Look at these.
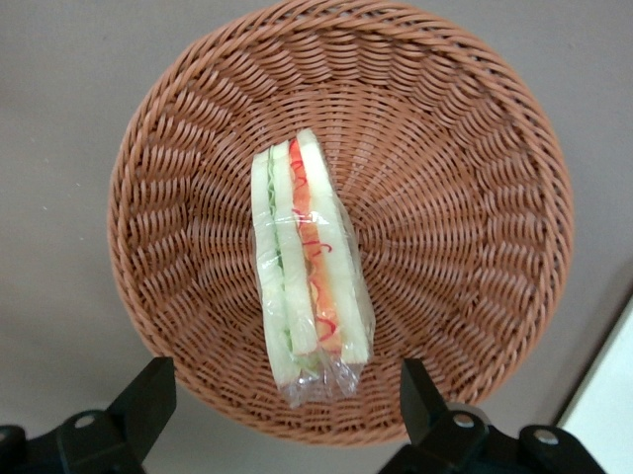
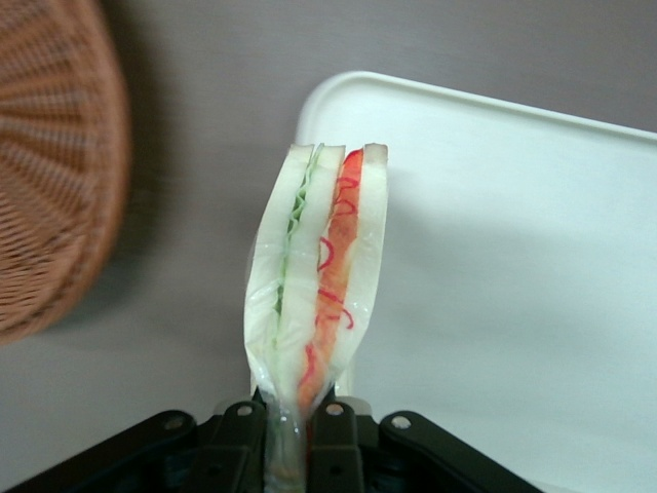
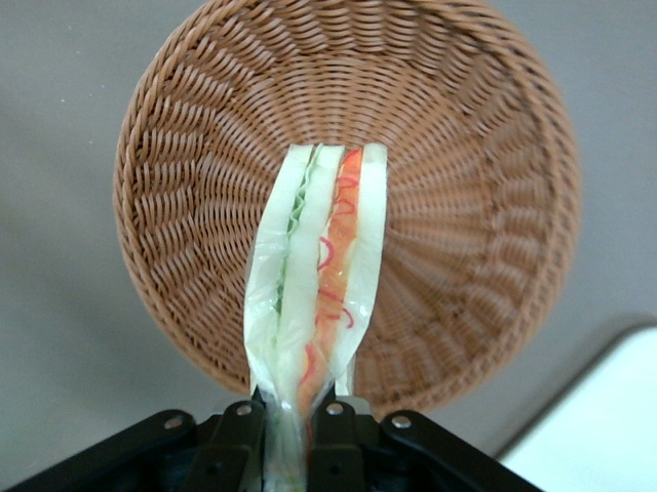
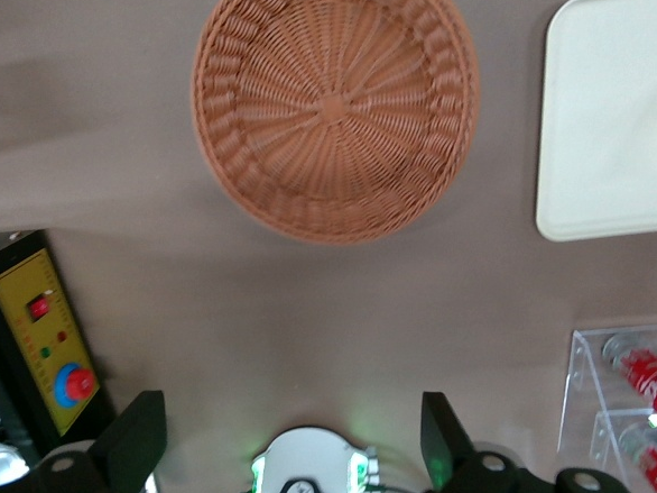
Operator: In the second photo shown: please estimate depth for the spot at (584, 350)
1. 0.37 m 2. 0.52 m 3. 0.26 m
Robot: 3
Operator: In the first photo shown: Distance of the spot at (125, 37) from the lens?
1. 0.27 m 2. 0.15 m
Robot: 1
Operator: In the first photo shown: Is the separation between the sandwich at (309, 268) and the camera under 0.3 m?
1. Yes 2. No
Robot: 1
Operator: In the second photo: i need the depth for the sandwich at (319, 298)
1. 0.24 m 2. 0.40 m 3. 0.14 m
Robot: 3
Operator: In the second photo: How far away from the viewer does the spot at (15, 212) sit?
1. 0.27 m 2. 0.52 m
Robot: 1
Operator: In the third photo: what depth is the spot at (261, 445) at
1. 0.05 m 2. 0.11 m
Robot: 2
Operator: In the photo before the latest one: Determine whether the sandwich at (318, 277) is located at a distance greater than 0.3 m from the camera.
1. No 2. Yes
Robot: 1
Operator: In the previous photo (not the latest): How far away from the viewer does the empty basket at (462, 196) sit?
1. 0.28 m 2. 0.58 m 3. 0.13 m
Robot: 1
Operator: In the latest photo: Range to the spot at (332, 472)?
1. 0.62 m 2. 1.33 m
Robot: 1
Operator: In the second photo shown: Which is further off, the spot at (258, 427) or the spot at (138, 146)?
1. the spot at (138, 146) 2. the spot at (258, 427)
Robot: 1
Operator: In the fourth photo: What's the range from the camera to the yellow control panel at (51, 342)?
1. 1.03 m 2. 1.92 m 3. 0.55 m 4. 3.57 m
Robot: 3
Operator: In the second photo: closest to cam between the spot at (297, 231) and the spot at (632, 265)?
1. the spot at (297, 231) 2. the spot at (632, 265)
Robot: 1
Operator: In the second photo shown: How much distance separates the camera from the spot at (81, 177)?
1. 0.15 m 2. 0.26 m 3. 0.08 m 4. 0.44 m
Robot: 2
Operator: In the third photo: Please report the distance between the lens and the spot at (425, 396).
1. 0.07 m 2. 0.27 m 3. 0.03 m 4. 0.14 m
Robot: 2
